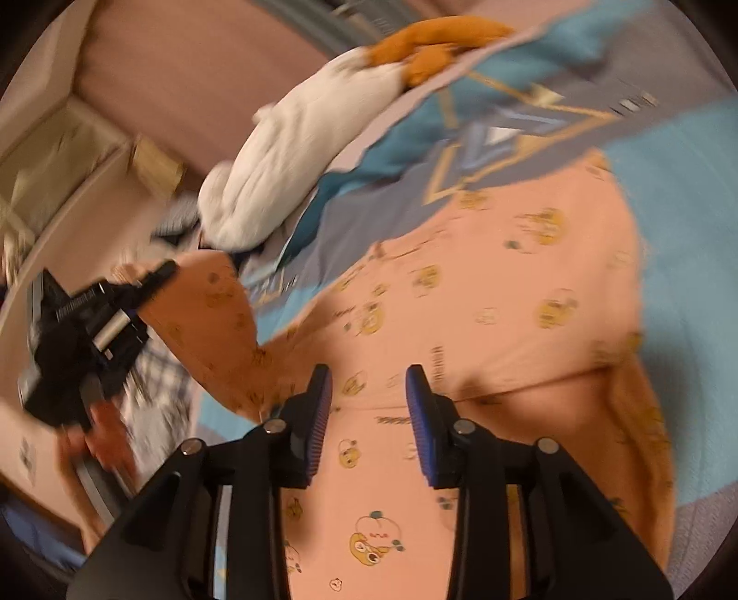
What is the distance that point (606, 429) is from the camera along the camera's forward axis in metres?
0.08

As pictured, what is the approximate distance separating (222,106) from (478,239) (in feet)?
4.06

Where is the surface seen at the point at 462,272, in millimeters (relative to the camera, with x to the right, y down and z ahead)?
(59, -23, 181)

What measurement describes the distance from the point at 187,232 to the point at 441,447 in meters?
1.29

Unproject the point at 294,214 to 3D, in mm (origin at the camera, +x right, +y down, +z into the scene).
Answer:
(-144, -172, 498)

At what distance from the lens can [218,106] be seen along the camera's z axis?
0.85 m

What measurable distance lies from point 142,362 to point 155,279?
0.70 meters

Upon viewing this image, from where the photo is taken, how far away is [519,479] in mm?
64

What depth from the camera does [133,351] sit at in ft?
0.67

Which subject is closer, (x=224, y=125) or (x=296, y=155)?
(x=296, y=155)

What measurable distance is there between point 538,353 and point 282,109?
0.47 meters

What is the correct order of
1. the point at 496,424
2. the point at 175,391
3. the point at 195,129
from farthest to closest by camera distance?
the point at 195,129 → the point at 175,391 → the point at 496,424

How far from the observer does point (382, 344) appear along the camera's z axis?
201 mm

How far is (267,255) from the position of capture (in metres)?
0.58

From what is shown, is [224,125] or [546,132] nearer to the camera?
[546,132]

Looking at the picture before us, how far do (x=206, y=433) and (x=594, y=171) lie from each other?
617 millimetres

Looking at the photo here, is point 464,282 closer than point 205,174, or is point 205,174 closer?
point 464,282

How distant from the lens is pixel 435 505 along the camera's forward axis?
0.12m

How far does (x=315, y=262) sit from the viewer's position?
0.38 m

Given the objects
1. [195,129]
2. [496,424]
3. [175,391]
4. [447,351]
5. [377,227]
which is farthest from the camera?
[195,129]

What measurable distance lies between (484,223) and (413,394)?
148 mm

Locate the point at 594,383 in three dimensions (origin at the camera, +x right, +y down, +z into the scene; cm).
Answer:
(9.9, 3.4, 9.7)

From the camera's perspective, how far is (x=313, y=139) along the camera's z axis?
1.280ft
